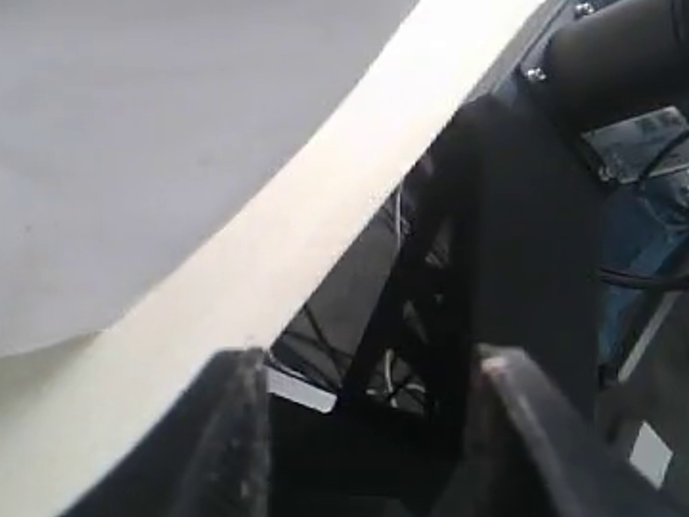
The camera sees pixel 578,510 at a depth of 0.08m.
distance from pixel 567,31 to pixel 412,324 is roughly 0.19m
Along the optical axis, pixel 598,142 is offset behind pixel 540,433 by 0.45m.
The direct distance between pixel 544,41 and pixel 598,142 works out to 0.07m.
In camera coordinates, pixel 544,41 has a depth of 0.55m.
From where the picture was taken, pixel 567,31 is about 0.53m away.
